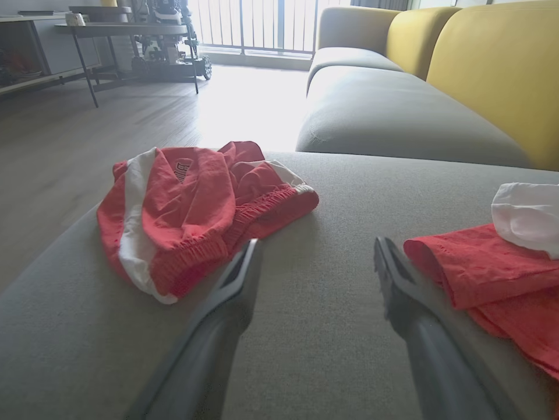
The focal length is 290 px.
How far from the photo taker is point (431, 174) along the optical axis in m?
0.396

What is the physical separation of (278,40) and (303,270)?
370.8cm

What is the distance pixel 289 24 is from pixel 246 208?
3.634 m

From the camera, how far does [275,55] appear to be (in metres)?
3.362

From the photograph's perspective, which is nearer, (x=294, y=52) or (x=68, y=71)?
(x=68, y=71)

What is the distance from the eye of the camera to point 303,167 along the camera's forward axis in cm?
41.7

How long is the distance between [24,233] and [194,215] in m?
0.951

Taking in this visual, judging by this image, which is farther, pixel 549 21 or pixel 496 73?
pixel 496 73

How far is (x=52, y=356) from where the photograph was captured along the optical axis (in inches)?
8.30

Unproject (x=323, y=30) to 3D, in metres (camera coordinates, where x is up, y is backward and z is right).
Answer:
(1.559, -2.380, 0.374)

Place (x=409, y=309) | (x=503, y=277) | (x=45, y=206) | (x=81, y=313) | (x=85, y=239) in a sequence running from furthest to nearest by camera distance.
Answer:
(x=45, y=206)
(x=85, y=239)
(x=81, y=313)
(x=503, y=277)
(x=409, y=309)

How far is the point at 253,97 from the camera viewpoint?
2.235 meters

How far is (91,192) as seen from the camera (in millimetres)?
1115

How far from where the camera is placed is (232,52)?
11.101 feet

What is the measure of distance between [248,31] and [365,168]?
3.586m

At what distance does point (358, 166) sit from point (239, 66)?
3.303 metres

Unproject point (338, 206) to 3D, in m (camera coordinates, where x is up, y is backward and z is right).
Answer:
(0.005, -0.328, 0.068)

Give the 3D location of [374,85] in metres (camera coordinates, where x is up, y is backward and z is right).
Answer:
(0.457, -0.998, 0.346)

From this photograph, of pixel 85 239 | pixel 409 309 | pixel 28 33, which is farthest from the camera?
pixel 28 33

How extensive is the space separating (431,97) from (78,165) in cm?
142.1

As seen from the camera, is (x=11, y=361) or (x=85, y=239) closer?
(x=11, y=361)

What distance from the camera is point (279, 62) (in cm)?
328.3

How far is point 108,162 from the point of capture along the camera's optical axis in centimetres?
131.0
